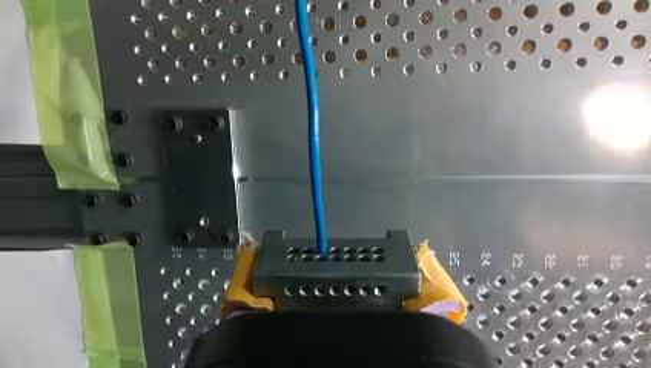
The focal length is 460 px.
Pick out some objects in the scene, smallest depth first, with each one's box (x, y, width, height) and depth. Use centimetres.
1. black metal plate: [158, 109, 80, 139]; 31.8 cm
2. green tape strip: [23, 0, 97, 189]; 32.7 cm
3. black metal plate: [78, 181, 86, 67]; 34.1 cm
4. green tape strip: [75, 242, 72, 126]; 35.5 cm

